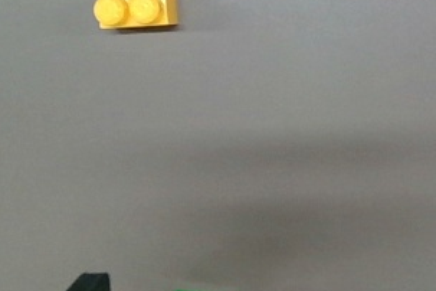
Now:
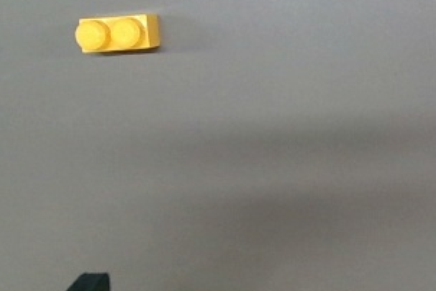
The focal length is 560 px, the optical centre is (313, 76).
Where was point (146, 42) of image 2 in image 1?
[164, 19]
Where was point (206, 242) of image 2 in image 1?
[220, 225]
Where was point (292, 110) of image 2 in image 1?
[311, 91]
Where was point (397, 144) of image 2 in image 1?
[417, 129]
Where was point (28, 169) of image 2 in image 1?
[41, 147]
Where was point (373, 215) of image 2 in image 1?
[390, 200]
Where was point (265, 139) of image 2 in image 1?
[282, 120]
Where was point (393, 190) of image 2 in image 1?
[411, 176]
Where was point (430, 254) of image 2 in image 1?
out of view
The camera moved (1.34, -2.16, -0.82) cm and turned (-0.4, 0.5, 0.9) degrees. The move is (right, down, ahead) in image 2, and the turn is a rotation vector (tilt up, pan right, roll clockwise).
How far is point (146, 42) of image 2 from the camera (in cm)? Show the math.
In image 1: (164, 19)
Lens distortion: small
With the camera's turn undone = (164, 19) rotated by (0.4, -0.5, -0.9) degrees = (158, 17)
Shift in y = 17 - 42 = -25 px
Pixels from centre = 17 - 76 = -59 px
Depth = (focal length * move down - pixels from centre * move ahead) / shift = (560 * (-2.16) - (-59) * (-0.82)) / (-25) = (-1209.6 - 48.38) / (-25) = -1257.98 / (-25) = 50.3 cm
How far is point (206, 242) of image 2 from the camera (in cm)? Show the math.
In image 1: (220, 225)
Lens distortion: small
With the camera's turn undone = (220, 225) rotated by (0.4, -0.5, -0.9) degrees = (217, 223)
Shift in y = 223 - 242 = -19 px
Pixels from centre = 223 - 76 = 147 px
Depth = (focal length * move down - pixels from centre * move ahead) / shift = (560 * (-2.16) - 147 * (-0.82)) / (-19) = (-1209.6 - (-120.54)) / (-19) = -1089.06 / (-19) = 57.3 cm
